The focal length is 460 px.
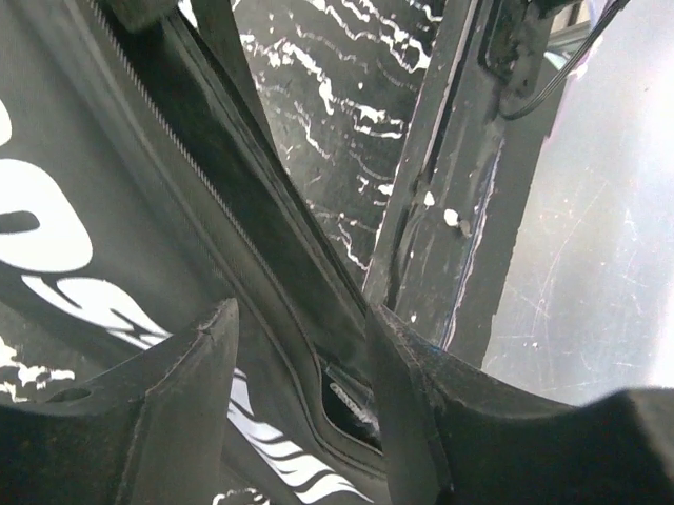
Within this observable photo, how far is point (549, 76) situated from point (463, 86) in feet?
0.36

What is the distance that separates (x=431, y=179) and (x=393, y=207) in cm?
4.8

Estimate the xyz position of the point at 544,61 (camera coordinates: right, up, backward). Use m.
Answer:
(0.190, 0.175, -0.431)

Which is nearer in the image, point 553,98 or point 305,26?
point 305,26

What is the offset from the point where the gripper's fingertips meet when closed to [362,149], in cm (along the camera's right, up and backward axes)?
(3.0, 9.4, -18.5)

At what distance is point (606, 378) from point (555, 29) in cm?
39.6

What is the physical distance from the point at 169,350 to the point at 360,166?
10.14 inches

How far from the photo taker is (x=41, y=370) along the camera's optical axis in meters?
0.23

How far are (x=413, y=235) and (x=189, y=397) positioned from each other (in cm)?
30.4

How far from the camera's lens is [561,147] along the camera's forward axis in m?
0.47

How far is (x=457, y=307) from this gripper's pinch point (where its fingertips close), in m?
0.28

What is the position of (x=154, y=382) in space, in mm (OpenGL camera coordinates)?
(-32, -23, -78)

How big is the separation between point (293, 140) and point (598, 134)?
369mm

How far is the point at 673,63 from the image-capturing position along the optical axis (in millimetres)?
579

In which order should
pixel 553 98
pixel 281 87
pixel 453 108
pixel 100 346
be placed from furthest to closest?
pixel 553 98 > pixel 453 108 > pixel 281 87 > pixel 100 346

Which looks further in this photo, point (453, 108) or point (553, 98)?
point (553, 98)

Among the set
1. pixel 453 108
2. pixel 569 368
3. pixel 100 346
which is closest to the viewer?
pixel 100 346

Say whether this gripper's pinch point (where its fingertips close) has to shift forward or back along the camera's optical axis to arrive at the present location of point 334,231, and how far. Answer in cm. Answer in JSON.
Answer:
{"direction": "forward", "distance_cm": 17.8}

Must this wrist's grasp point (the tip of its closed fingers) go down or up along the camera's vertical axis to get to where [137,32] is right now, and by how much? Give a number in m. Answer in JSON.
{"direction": "up", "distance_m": 0.085}

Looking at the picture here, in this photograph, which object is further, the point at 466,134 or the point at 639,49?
the point at 639,49

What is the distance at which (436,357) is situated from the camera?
3.88 inches

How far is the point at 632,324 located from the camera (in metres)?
0.58

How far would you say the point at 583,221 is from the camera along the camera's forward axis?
1.645 feet

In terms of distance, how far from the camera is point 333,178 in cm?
32.2

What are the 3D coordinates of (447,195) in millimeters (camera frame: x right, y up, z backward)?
(91, 48, -389)

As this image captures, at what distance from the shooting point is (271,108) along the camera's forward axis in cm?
29.1

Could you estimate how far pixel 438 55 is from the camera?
368mm
